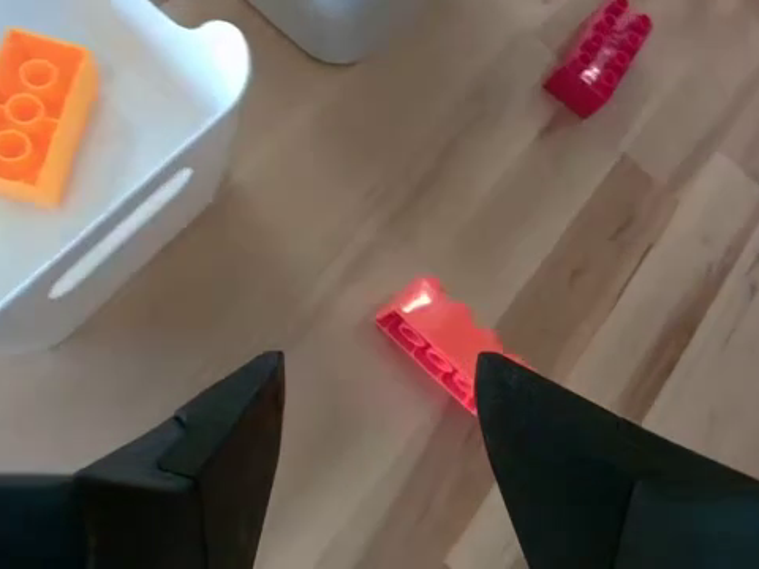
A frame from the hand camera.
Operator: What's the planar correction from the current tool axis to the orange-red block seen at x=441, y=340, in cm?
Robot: right: 2.9 centimetres, down: 3.4 centimetres
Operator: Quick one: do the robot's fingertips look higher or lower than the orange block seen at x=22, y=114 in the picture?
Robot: lower
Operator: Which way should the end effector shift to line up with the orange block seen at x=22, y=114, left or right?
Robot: left
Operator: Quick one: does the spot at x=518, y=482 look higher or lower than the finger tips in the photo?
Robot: lower
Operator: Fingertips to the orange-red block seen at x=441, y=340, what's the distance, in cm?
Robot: 10.0 centimetres
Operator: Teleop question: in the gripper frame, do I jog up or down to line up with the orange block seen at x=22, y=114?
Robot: up
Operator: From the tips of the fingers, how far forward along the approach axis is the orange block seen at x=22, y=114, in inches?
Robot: 4.5 inches
